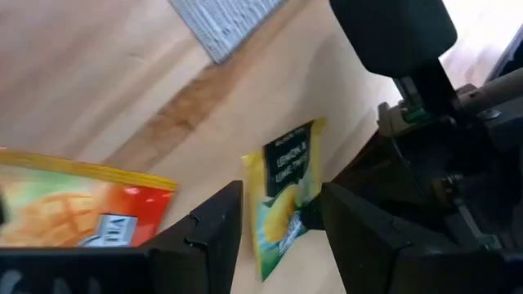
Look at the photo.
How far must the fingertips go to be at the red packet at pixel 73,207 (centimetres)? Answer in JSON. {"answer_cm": 7.5}
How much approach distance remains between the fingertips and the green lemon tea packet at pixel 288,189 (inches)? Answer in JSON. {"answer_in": 0.9}
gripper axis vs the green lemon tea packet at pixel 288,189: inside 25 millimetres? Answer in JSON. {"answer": true}
